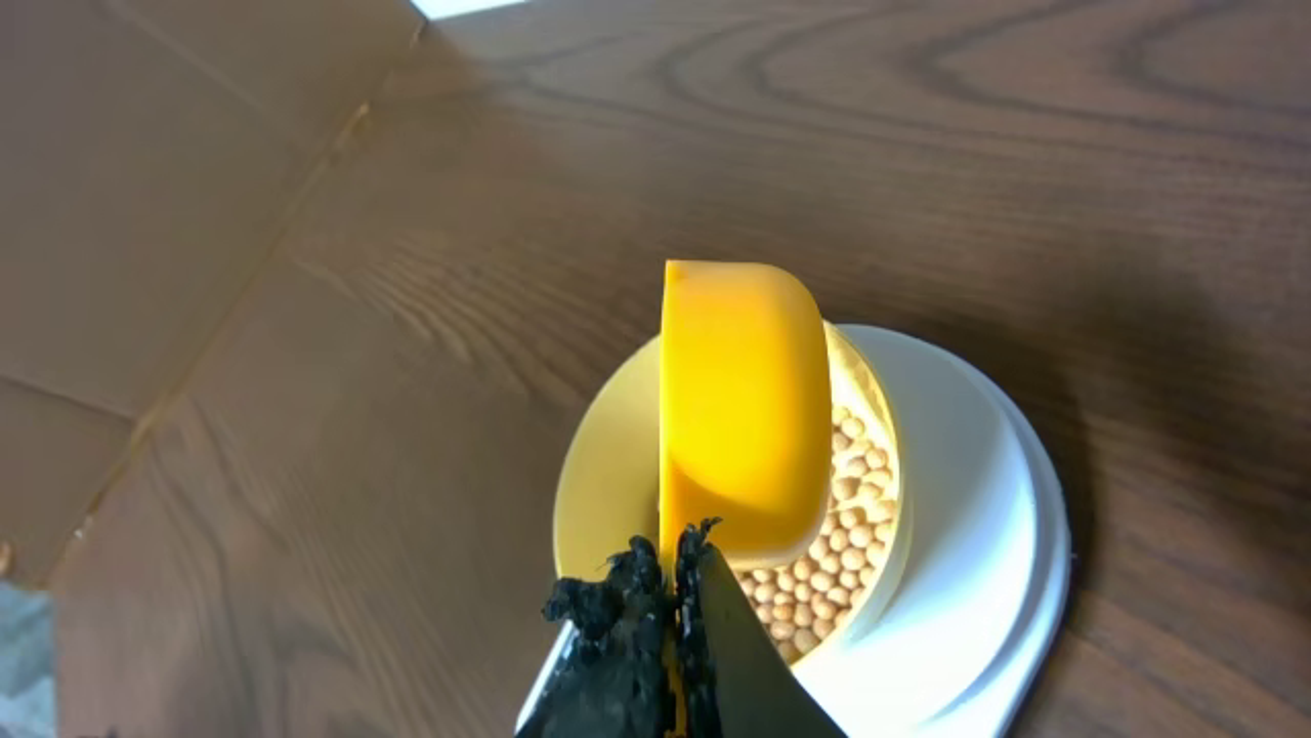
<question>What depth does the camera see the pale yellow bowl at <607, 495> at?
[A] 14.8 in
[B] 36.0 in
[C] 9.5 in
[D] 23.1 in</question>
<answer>[C] 9.5 in</answer>
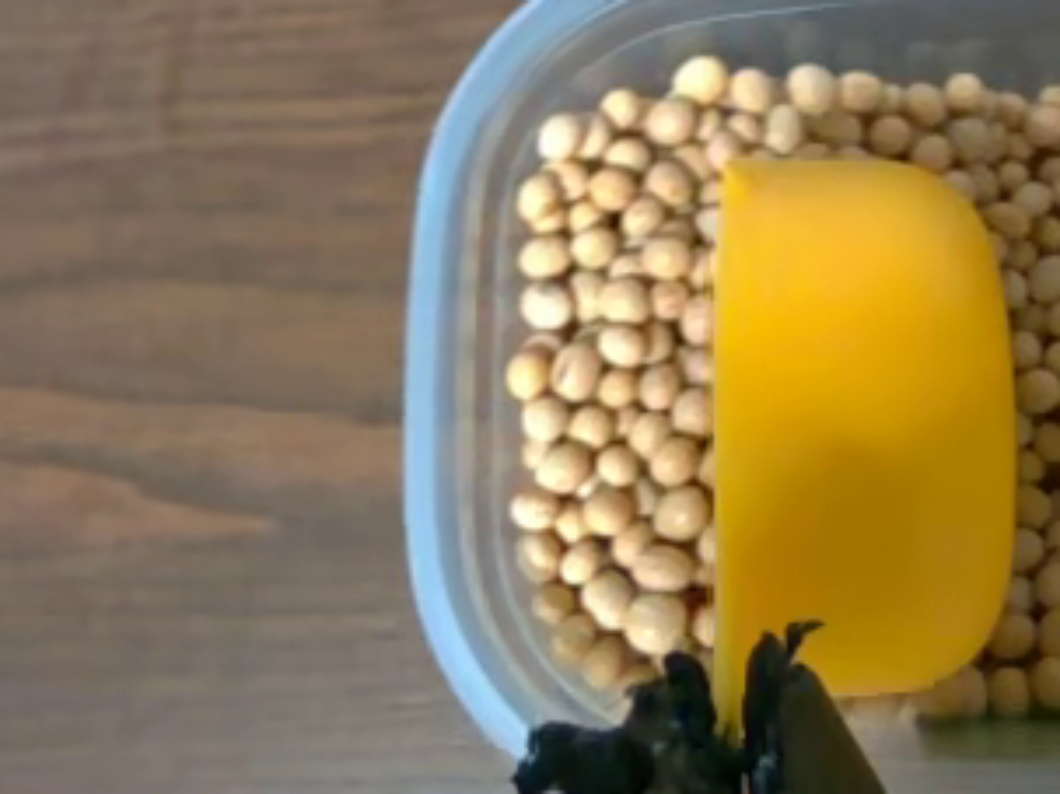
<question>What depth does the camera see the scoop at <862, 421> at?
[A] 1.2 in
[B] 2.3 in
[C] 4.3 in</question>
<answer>[C] 4.3 in</answer>
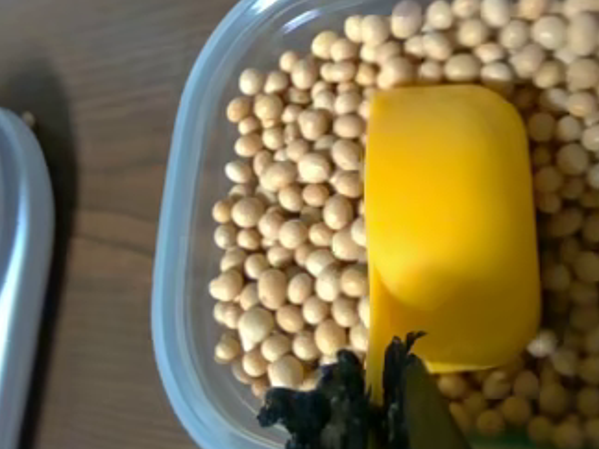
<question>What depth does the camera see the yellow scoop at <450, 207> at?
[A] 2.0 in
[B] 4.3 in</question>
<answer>[B] 4.3 in</answer>
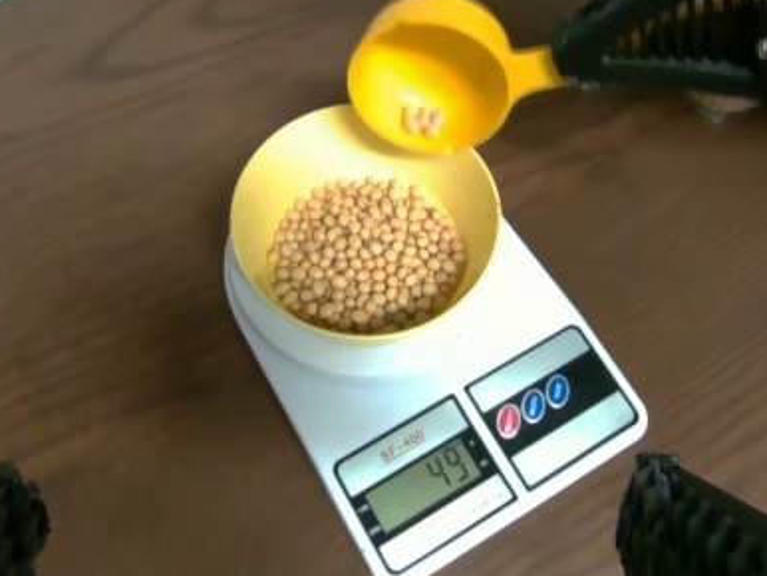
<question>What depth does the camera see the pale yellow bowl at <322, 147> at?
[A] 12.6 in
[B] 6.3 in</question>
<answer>[A] 12.6 in</answer>
